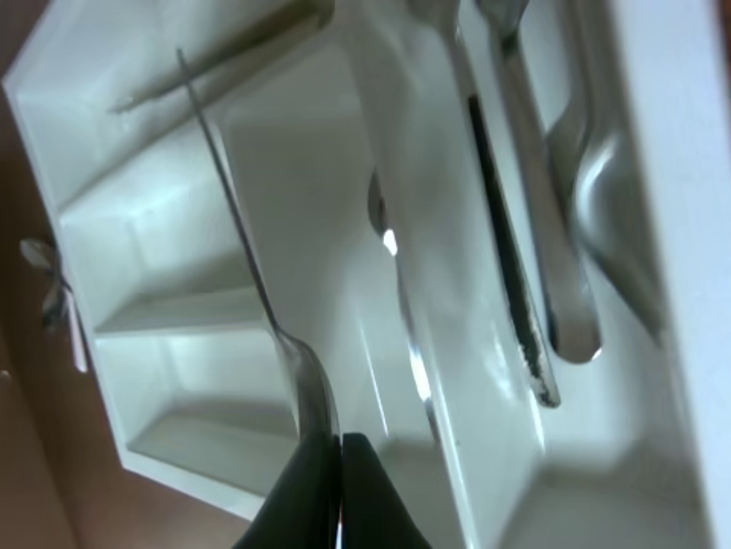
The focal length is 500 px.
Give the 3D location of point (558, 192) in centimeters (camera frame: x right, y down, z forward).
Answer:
(6.7, -2.9, 17.9)

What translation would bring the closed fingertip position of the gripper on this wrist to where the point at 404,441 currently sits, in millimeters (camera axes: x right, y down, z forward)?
(26, 50, 157)

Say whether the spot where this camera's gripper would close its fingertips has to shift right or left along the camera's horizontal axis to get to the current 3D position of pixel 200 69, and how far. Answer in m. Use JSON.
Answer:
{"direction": "left", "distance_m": 0.092}

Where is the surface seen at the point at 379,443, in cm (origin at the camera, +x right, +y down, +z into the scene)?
(0.7, 8.7, 25.7)

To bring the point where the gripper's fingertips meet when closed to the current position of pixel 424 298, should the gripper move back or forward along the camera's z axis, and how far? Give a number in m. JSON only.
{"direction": "forward", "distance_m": 0.079}

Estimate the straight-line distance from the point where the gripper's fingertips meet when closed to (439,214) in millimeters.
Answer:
106

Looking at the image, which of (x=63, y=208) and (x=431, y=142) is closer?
(x=431, y=142)

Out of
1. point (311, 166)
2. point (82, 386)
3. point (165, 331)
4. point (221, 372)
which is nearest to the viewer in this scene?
point (311, 166)

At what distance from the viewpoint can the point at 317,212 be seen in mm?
241

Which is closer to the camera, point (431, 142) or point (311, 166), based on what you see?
point (431, 142)

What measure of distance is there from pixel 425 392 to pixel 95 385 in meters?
0.460

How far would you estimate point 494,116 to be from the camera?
0.185m

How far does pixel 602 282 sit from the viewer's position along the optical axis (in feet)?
0.581

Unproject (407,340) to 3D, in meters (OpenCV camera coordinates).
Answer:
(0.019, 0.031, 0.235)

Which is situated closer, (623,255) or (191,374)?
(623,255)

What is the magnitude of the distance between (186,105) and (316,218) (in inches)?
5.32

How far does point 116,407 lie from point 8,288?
1.491 ft

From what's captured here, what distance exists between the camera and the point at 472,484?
179mm

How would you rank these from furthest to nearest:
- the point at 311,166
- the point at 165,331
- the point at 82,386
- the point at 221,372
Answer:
the point at 82,386, the point at 221,372, the point at 165,331, the point at 311,166

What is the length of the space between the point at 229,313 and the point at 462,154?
0.167 metres

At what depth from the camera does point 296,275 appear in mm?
235

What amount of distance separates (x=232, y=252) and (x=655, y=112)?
0.809 feet

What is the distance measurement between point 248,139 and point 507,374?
0.496ft

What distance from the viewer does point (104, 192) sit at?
344mm

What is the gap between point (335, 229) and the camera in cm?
24.4

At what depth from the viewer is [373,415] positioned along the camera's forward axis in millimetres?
257

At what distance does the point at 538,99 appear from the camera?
17.7cm
